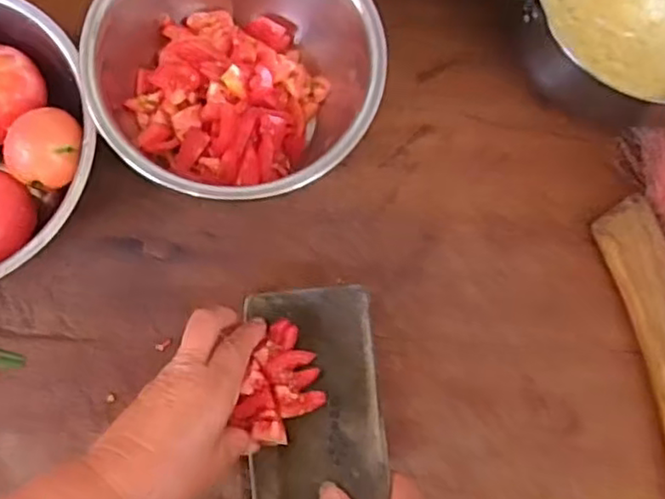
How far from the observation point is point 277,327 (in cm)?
43.8

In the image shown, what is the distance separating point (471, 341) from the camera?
0.485 metres

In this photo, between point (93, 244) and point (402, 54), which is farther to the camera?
point (402, 54)

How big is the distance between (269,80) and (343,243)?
5.15 inches

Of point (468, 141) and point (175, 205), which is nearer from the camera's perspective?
point (175, 205)

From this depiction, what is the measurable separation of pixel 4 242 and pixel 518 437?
0.376 metres

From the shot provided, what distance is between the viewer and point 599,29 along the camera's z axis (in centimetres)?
52.8

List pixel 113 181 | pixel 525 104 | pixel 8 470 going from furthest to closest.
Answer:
1. pixel 525 104
2. pixel 113 181
3. pixel 8 470

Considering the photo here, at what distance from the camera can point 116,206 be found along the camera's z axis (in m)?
0.463

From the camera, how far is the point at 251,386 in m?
0.430

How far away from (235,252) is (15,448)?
203 mm

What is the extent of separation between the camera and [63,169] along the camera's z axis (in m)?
0.414

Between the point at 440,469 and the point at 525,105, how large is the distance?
0.274 metres

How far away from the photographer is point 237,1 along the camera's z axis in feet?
1.659

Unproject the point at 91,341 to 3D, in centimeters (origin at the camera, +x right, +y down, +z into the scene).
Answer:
(-17.3, 6.6, 44.8)

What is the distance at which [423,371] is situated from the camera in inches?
18.82

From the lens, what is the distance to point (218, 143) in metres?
0.456

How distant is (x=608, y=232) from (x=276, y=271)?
24.1 cm

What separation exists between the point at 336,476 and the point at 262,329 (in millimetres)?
103

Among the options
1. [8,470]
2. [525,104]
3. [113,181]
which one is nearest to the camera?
[8,470]

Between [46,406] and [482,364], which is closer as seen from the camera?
[46,406]

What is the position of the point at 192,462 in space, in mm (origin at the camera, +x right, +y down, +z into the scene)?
(-78, 117, 354)

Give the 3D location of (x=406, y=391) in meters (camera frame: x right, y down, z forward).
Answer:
(0.049, 0.099, 0.476)
